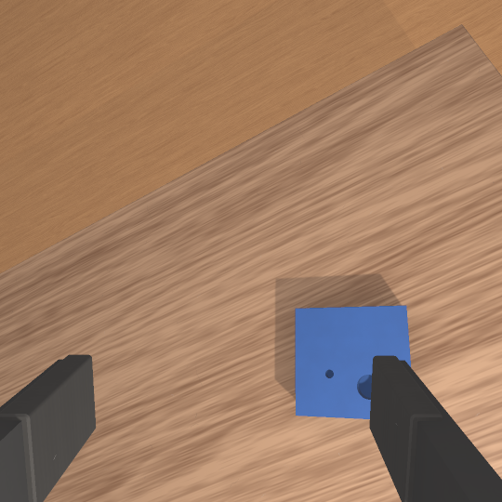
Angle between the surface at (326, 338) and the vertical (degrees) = 90 degrees
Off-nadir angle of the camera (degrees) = 25 degrees
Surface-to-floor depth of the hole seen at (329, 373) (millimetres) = 14 millimetres
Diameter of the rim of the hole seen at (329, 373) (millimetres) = 10 millimetres
